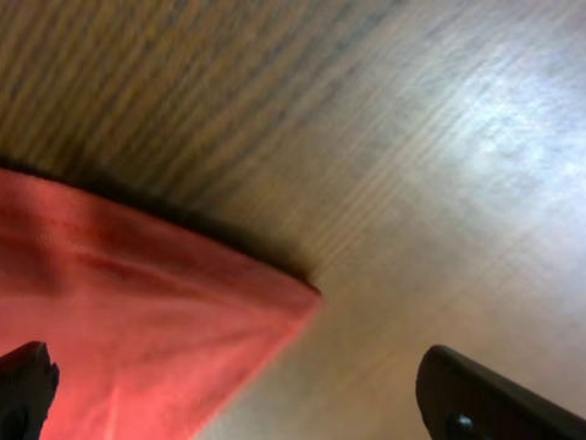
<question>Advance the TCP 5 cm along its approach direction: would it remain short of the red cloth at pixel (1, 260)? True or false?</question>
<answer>false</answer>
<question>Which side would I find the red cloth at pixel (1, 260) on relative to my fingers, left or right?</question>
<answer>The red cloth at pixel (1, 260)? left.</answer>
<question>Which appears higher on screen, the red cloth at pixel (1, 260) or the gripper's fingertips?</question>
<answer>The red cloth at pixel (1, 260) is higher in the image.</answer>
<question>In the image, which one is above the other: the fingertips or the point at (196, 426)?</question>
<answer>In the image, the fingertips are above the point at (196, 426).</answer>
